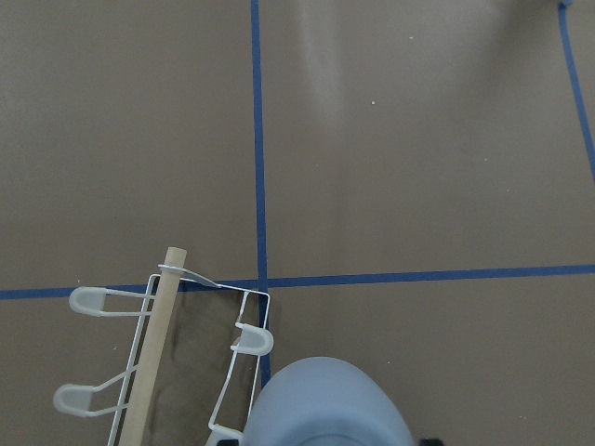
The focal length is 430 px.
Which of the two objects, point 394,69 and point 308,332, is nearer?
point 308,332

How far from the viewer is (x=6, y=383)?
451 millimetres

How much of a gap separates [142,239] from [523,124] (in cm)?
47.0

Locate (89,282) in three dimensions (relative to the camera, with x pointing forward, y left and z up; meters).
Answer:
(0.475, 0.229, -0.063)

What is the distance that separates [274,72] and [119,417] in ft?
1.398

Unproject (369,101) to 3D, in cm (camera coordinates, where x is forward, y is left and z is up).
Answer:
(52.5, -8.8, 15.0)

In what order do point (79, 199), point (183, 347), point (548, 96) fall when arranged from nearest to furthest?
point (183, 347) → point (79, 199) → point (548, 96)

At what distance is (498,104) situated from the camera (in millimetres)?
527

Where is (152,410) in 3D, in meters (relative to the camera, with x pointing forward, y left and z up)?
(0.445, 0.149, -0.192)

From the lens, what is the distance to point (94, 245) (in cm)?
48.4

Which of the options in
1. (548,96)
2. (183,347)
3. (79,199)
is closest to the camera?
(183,347)

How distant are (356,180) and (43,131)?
37.6 cm

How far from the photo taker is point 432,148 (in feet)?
1.685

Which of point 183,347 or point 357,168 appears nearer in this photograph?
point 183,347

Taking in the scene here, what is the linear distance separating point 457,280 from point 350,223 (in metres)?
0.134

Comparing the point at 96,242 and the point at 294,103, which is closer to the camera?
the point at 96,242

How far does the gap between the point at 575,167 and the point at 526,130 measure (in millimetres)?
71

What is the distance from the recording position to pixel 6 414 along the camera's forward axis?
1.455 feet

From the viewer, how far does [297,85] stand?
1.736 ft

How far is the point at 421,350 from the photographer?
1.522ft

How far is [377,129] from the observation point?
0.518 meters

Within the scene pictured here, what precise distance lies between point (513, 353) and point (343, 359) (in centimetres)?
18.4

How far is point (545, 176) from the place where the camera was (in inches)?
19.98
